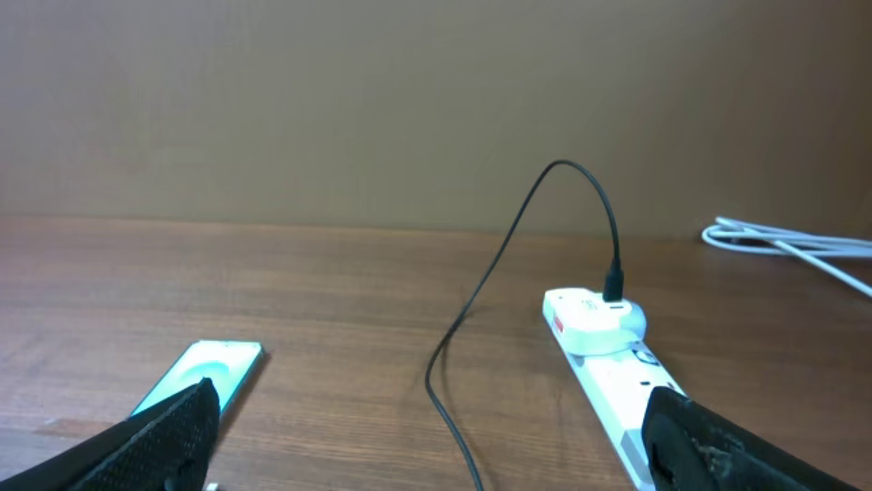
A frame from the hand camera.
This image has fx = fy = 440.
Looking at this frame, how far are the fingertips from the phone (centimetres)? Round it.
Approximately 34 cm.
